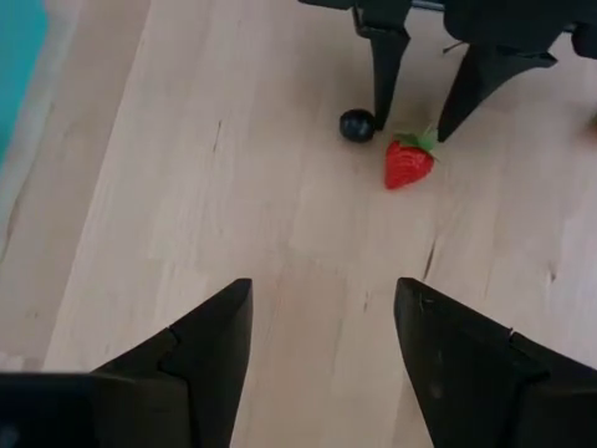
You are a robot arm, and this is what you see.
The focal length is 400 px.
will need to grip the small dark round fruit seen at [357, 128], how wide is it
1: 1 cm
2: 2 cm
2
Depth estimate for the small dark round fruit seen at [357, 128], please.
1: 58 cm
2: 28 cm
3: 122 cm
2
